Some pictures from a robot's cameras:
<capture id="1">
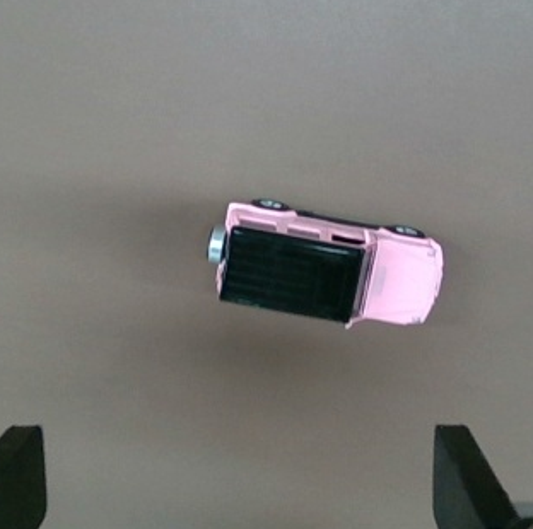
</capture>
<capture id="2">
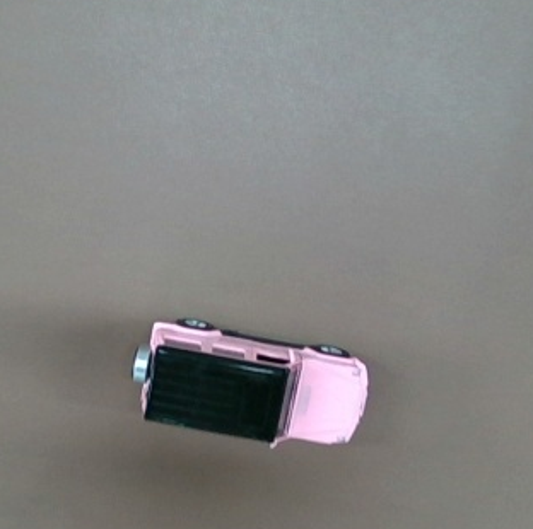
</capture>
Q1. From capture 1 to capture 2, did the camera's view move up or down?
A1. Up.

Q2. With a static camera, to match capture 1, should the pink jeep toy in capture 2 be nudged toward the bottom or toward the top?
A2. Toward the top.

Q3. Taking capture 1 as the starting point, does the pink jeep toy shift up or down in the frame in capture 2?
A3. Down.

